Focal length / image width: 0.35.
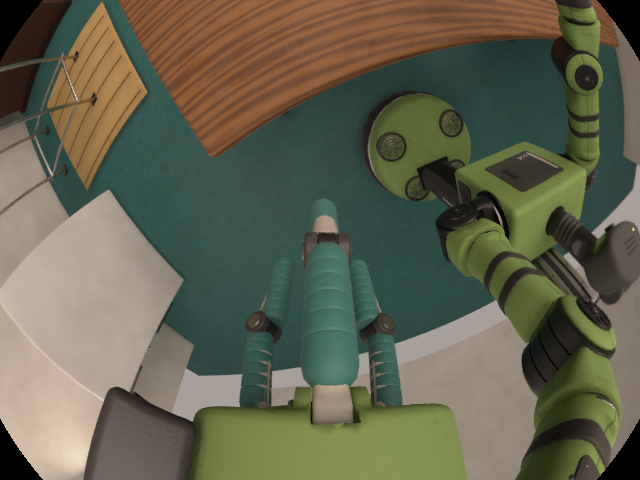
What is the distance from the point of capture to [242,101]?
1.072 ft

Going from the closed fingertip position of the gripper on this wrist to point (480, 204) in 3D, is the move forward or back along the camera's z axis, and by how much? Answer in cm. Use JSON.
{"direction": "forward", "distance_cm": 19.6}

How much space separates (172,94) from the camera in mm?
302

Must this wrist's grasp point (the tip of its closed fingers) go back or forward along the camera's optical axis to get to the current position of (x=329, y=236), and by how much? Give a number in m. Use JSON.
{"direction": "back", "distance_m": 0.055}

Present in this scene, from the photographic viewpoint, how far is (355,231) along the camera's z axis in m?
1.399

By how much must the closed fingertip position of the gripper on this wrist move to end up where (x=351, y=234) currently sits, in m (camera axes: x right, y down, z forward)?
(0.202, -0.048, 1.282)

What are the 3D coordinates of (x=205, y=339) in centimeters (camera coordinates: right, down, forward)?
(-140.8, 122.4, 227.7)

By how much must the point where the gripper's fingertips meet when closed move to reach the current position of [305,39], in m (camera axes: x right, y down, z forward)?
(-0.026, -0.352, 0.134)

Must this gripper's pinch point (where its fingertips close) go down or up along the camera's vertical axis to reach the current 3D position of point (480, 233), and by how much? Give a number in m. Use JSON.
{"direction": "up", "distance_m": 0.022}

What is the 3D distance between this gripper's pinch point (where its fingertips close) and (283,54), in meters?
0.367

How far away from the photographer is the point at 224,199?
1.271 meters

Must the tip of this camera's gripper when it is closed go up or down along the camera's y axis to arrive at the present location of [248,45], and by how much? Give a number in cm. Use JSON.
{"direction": "up", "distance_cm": 35.2}

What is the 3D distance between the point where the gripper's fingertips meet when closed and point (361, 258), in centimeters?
142.7

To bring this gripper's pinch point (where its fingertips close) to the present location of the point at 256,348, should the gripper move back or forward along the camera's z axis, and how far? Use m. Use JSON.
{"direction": "back", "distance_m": 0.039}

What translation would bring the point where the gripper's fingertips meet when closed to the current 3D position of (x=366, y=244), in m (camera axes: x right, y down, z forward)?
(0.310, 0.018, 1.325)

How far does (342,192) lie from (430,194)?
1.629 ft

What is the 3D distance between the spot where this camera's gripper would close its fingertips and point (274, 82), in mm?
347

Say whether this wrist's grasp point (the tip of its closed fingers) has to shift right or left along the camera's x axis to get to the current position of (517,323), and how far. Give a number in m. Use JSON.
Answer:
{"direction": "right", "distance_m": 0.212}

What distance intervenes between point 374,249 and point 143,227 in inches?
70.92

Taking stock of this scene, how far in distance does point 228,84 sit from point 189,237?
140.2cm
